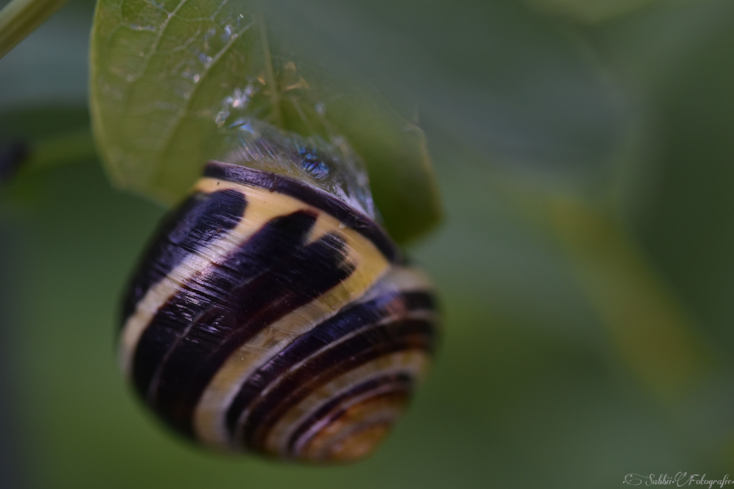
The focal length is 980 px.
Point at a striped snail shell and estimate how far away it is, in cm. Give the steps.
Location: (276, 320)
Endpoints: (146, 252), (412, 388)
Size in pixels = √((412 − 146)² + (388 − 252)²) = 299 px
Real size ≈ 1.8 cm
Distance = focal length × real size ÷ size in pixels = 980 × 1.8 ÷ 299 = 5.9 cm
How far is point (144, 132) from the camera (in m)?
0.062
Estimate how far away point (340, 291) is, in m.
0.058
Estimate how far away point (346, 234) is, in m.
0.057
